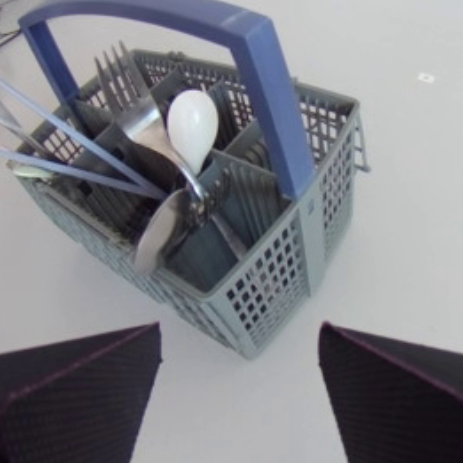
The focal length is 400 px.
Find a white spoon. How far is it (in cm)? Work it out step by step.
Position in the image: (196, 116)
Edges: (192, 89), (192, 172)
Span in pixels = 172 - 89 = 83 px
Real span ≈ 4.7 cm
Distance from the camera = focal length × real span / span in pixels = 400 × 4.7 / 83 = 22.7 cm
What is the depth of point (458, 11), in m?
0.487
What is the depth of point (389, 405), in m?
0.074
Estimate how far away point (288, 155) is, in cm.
17.4
